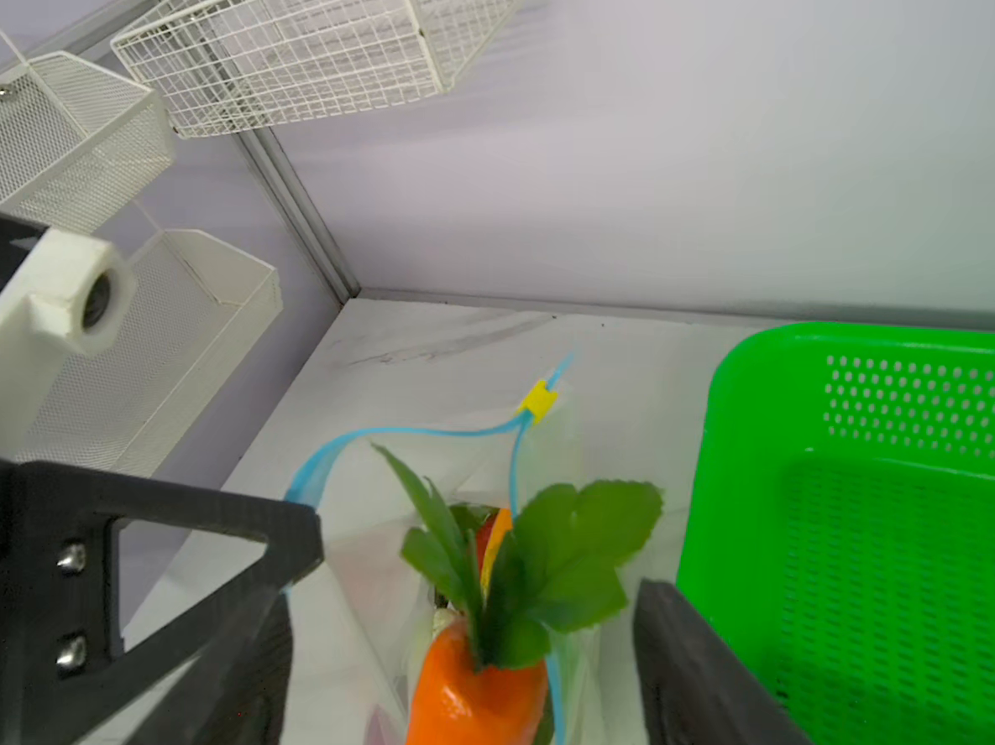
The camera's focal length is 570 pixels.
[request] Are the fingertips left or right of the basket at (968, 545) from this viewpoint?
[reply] left
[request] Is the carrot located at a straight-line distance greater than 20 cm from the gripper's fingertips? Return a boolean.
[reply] false
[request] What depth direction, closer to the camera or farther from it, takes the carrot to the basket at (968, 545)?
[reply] farther
